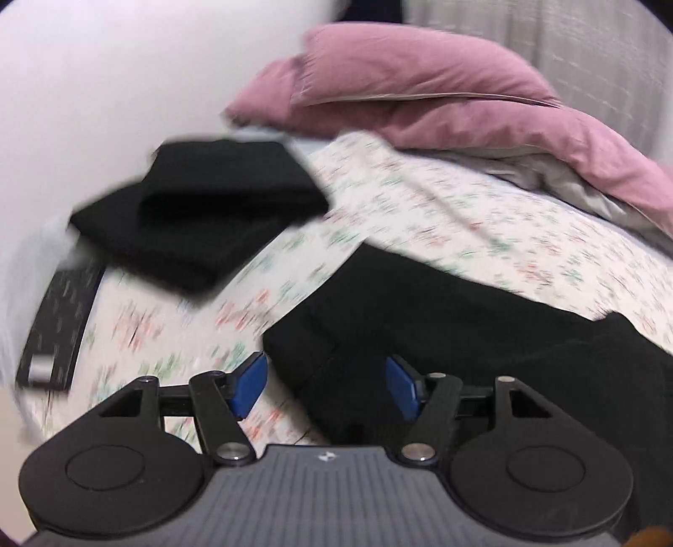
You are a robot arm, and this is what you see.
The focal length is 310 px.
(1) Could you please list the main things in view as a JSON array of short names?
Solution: ["flowered sheet", "pink bedding", "folded black cloth", "spread black cloth", "flat black object with a white label", "grey curtain", "gripper"]
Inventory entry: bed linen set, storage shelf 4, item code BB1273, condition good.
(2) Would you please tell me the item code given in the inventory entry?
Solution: BB1273
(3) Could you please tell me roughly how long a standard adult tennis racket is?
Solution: A standard adult tennis racket is about 69 centimetres (27 inches) long.
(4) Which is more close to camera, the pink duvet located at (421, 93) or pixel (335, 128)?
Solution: the pink duvet located at (421, 93)
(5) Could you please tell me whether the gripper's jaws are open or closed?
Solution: The gripper's jaws are open.
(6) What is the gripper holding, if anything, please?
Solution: Nothing
